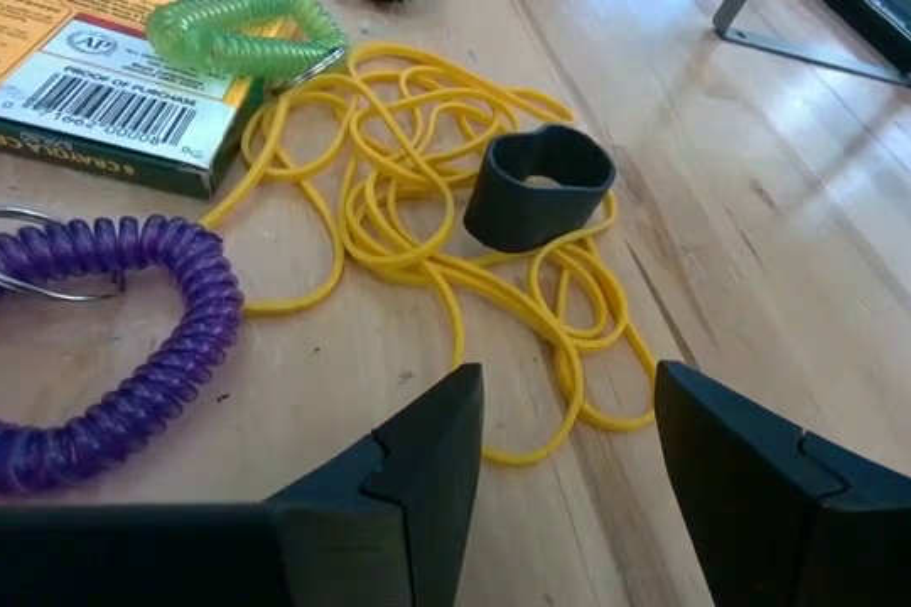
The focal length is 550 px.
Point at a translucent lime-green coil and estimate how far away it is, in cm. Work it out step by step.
Pixel: (248, 36)
Edges: (150, 44), (346, 44)
Span in the image = 346 - 150 = 196 px
Real span: about 5.2 cm
Distance = focal length * real span / span in the image = 550 * 5.2 / 196 = 14.6 cm
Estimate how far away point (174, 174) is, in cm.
12.1
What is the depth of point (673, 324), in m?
0.16
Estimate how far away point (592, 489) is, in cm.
12.0
